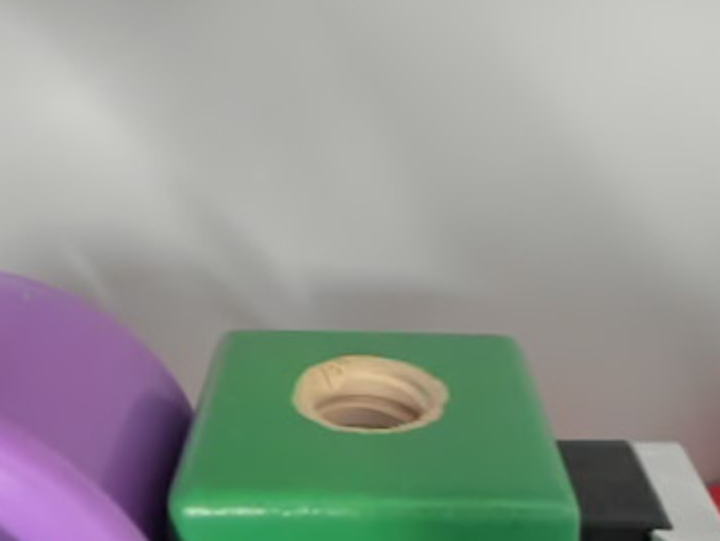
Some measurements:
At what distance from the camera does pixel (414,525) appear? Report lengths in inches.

Roughly 3 inches from the viewpoint.

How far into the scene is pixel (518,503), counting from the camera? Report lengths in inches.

The depth is 3 inches.

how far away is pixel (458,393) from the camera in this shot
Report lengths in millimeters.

96 millimeters from the camera.

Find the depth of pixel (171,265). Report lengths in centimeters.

I'd estimate 14 centimeters.

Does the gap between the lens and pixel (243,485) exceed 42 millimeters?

yes

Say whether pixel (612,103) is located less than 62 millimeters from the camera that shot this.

no

